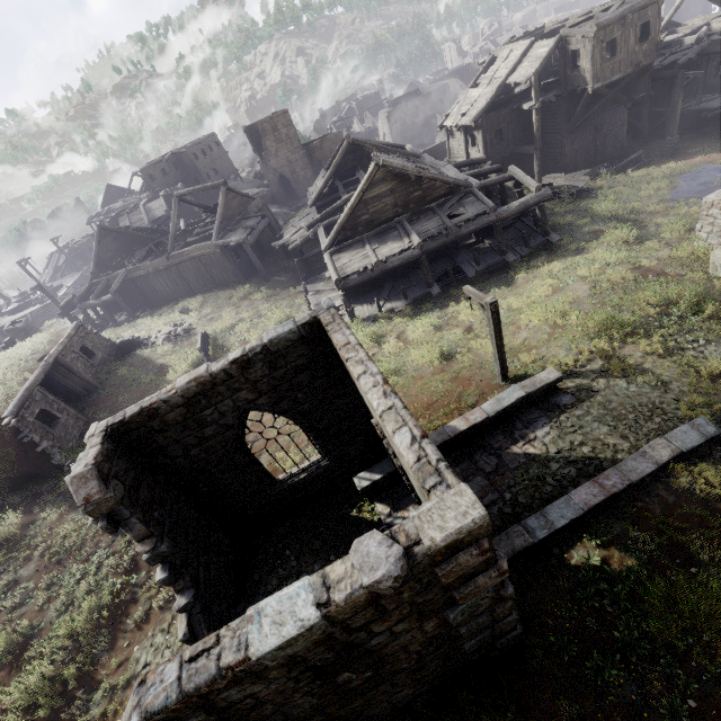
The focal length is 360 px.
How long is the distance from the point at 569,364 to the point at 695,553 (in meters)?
6.29

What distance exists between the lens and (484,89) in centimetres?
2673

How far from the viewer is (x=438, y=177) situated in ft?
61.3

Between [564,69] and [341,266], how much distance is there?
66.9 ft

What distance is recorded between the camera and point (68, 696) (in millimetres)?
8633

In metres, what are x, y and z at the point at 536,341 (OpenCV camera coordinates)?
(6.45, -0.68, 13.19)

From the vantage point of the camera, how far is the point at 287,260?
30609 millimetres

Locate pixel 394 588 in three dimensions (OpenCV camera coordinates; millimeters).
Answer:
(340, 2261, 3572)

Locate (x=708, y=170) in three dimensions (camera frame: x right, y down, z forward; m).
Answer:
(20.08, -10.97, 20.83)

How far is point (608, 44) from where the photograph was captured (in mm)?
26766

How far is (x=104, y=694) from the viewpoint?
27.4 ft

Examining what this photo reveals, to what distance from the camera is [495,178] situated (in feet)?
63.6

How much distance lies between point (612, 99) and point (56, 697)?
39045mm

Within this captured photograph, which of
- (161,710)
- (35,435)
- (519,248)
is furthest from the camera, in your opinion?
(519,248)

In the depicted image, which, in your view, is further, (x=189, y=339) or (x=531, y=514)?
(x=189, y=339)

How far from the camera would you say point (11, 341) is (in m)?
28.1

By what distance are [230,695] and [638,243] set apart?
20.9 metres

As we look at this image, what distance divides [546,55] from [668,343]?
73.3 ft

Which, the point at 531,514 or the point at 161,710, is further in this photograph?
the point at 531,514

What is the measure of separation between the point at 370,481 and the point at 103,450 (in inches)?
244

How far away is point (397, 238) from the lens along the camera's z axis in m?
18.9

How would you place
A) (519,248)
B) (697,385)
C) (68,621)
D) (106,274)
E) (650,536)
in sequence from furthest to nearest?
(106,274), (519,248), (68,621), (697,385), (650,536)

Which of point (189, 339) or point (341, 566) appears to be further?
point (189, 339)
